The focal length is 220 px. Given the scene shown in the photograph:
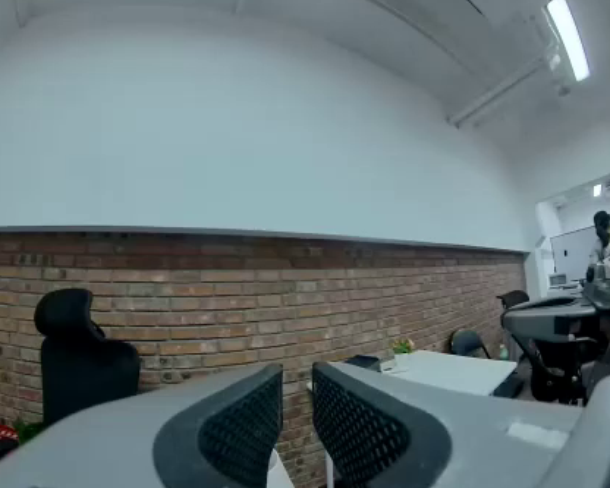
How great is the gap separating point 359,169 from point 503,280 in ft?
7.483

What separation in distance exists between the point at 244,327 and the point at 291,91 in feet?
4.267

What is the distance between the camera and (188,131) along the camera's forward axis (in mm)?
860

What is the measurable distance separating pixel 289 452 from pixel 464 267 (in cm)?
186.6

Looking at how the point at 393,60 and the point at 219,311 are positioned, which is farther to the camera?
the point at 393,60

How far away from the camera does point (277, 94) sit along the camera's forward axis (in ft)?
3.678

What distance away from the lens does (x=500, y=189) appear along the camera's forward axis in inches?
89.99

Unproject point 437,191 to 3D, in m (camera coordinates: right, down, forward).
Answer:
(0.999, -0.403, 1.525)

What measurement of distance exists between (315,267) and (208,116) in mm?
899

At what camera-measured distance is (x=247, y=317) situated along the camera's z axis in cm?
91.7

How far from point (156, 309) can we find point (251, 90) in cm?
117.9

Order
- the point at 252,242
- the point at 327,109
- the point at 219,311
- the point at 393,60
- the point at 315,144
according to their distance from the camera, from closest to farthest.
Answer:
the point at 219,311 < the point at 252,242 < the point at 315,144 < the point at 327,109 < the point at 393,60

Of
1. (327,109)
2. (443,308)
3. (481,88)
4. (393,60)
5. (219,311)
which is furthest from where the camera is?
(481,88)

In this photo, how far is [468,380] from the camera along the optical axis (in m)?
0.707

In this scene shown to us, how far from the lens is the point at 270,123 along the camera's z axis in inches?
41.21

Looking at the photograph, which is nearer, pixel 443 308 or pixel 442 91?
pixel 443 308

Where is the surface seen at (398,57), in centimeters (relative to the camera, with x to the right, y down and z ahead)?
(91.1, -182.2, 173.0)

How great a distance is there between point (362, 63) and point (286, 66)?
0.860 meters

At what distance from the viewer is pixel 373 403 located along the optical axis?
0.216 feet

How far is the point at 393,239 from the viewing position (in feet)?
3.903

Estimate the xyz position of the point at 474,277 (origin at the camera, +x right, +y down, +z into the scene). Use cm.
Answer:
(154.4, 29.7, 174.3)

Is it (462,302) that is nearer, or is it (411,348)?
(411,348)

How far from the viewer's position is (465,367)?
84.0cm
